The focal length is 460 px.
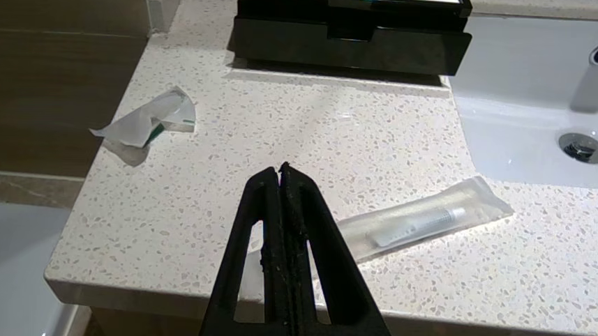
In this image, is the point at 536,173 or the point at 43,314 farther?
the point at 536,173

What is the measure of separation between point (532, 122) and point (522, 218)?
36.6cm

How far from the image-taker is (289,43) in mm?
441

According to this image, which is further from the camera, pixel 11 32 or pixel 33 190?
pixel 33 190

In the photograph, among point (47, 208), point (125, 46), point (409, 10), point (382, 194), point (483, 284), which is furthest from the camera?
point (47, 208)

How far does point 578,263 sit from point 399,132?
0.544 feet

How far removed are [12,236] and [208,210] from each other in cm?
38.2

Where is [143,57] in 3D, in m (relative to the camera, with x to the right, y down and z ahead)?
(-0.161, -0.114, 0.463)

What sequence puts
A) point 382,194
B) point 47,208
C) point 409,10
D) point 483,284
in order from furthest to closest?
1. point 47,208
2. point 409,10
3. point 382,194
4. point 483,284

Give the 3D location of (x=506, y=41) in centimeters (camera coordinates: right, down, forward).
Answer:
(25.8, -15.7, 62.4)

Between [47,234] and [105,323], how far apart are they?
29.3 cm

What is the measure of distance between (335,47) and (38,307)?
17.31 inches

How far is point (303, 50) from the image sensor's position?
445 millimetres

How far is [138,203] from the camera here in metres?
0.336

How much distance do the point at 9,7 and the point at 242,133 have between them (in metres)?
0.305

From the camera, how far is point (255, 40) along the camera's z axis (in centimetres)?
43.9

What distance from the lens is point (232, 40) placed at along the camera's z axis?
0.499m

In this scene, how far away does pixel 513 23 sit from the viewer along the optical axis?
61.0 cm

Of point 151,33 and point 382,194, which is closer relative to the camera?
point 382,194

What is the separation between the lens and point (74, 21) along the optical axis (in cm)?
47.9

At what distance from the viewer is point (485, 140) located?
0.643 meters

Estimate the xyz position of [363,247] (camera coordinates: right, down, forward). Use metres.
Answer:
(0.044, 0.056, 0.323)

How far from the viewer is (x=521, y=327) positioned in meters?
0.301
